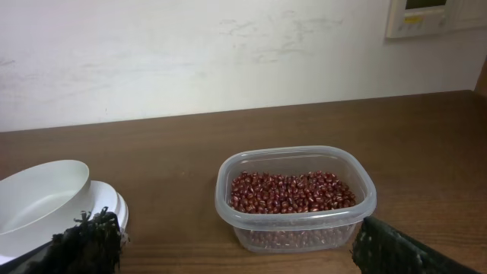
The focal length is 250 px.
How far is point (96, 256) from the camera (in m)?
0.082
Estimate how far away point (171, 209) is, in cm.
34.5
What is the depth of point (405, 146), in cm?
42.0
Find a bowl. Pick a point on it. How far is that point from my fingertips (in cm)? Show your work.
Where the fingertips would meet: pixel (240, 227), depth ≈ 9.5 cm
Bowl: pixel (294, 232), depth ≈ 23.7 cm
Ahead = object depth − fingertip depth = 23.7 − 9.5 = 14.2 cm
Right of the fingertips ≈ 5.2 cm
Down from the fingertips ≈ 5.7 cm
Distance = √(ahead² + right² + down²) = √(14.2² + 5.2² + 5.7²) = 16.2 cm
